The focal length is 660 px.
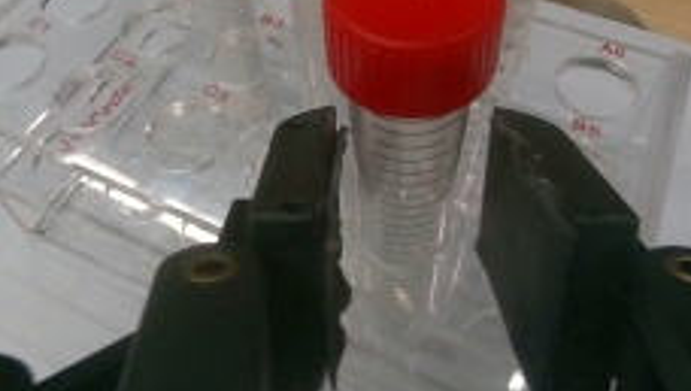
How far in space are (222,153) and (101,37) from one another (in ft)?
0.149

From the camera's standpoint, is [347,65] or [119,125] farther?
[119,125]

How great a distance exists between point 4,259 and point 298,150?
0.497ft

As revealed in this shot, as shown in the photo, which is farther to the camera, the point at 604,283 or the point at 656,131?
the point at 656,131

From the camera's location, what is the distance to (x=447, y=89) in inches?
2.63

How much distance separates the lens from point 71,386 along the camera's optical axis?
0.063 meters

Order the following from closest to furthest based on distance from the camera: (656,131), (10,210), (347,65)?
1. (347,65)
2. (656,131)
3. (10,210)

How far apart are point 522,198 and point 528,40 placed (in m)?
0.070

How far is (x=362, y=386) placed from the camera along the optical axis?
0.581ft

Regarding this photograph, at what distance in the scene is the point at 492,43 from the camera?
0.069 metres

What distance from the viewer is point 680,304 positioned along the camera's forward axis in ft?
0.207

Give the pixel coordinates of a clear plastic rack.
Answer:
[56,71]

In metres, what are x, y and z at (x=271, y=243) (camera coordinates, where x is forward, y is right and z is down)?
(0.071, -0.008, 0.005)

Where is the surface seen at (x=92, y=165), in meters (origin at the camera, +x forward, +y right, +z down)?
(0.133, -0.051, -0.006)

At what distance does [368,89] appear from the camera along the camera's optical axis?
6.8 cm

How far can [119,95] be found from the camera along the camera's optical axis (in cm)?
14.1

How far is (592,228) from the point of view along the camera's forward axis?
69 millimetres
